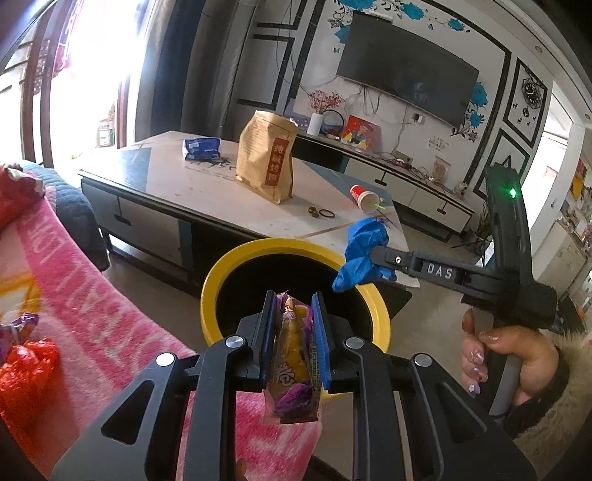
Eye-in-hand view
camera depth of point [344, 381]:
6 cm
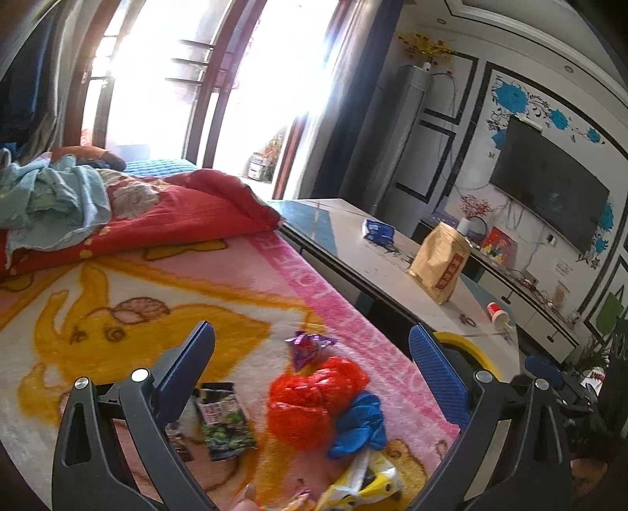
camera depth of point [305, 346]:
26 cm
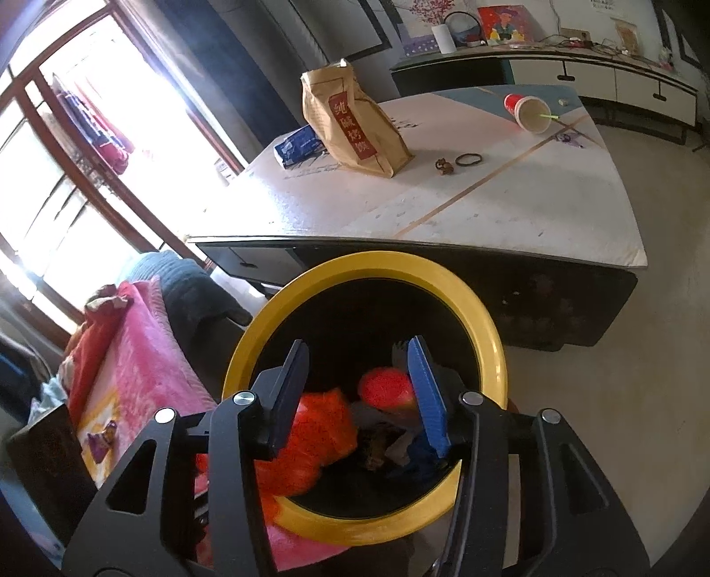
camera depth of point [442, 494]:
13 cm
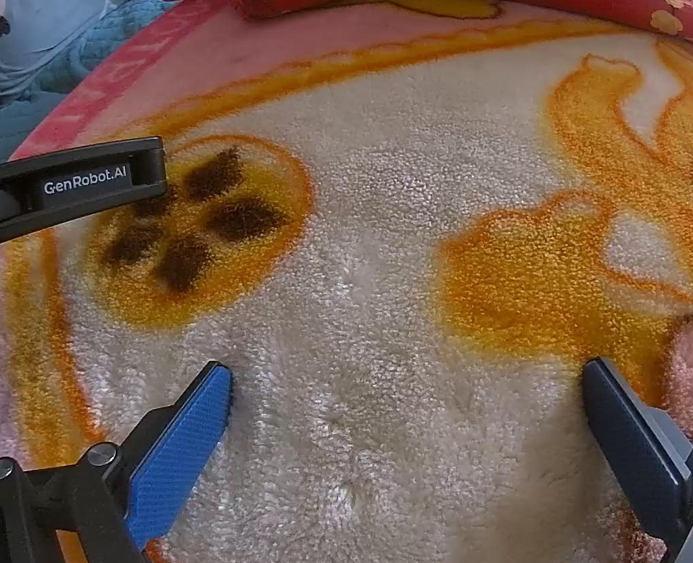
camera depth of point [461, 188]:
12 cm
